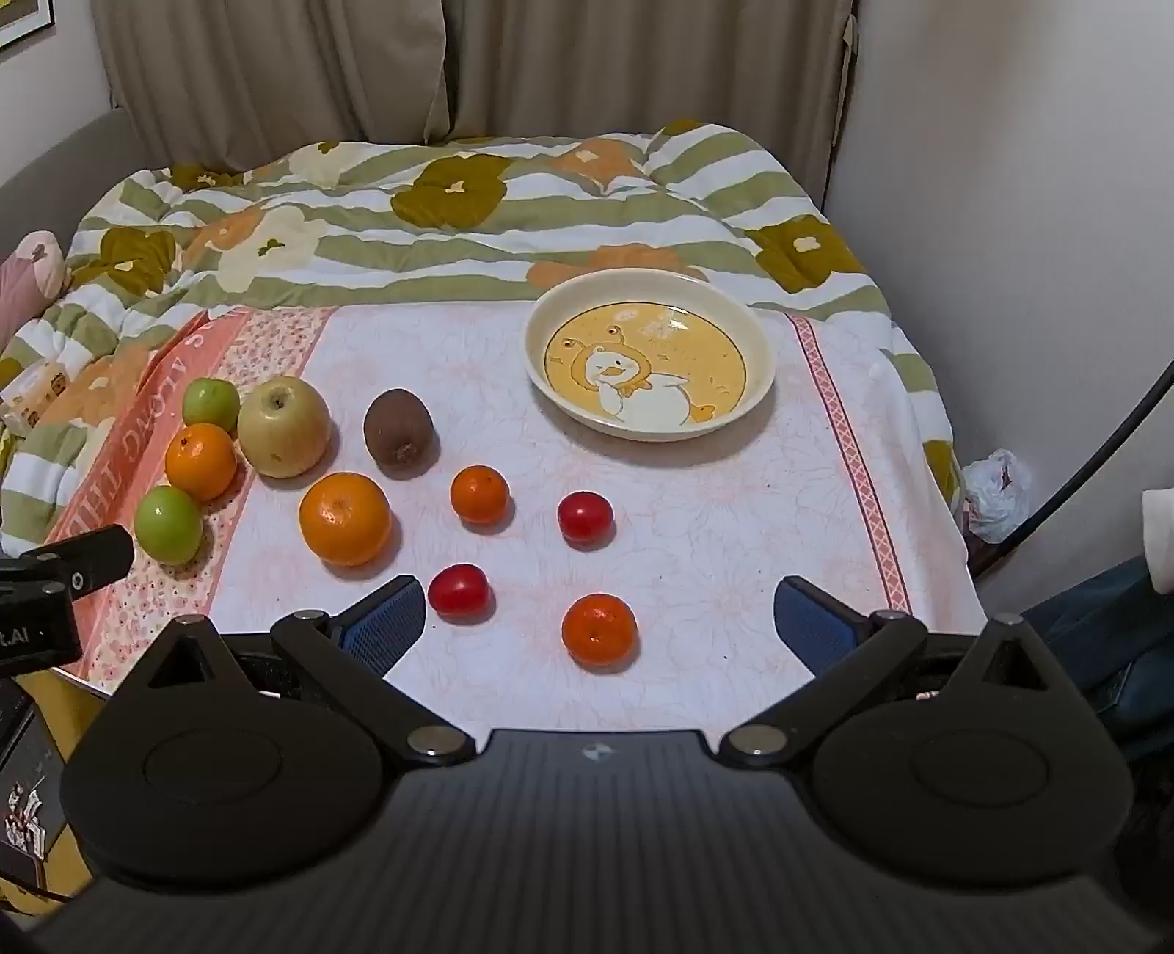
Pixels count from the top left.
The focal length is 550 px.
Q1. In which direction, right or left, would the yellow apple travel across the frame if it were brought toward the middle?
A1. right

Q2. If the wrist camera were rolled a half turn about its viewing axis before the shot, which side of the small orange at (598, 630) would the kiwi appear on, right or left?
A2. right

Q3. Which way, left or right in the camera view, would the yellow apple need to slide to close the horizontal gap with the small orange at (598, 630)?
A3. right

